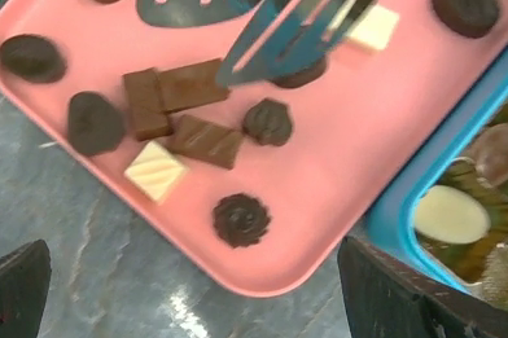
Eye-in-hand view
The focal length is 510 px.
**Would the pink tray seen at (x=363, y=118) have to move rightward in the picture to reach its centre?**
no

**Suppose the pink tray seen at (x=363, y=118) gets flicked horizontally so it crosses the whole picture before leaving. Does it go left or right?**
left

